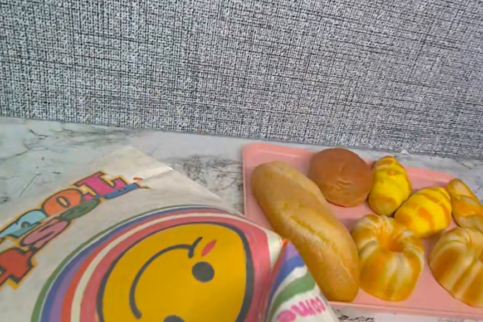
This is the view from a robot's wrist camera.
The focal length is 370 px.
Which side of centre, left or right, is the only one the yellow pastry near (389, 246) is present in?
Right.
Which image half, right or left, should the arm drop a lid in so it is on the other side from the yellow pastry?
Left.
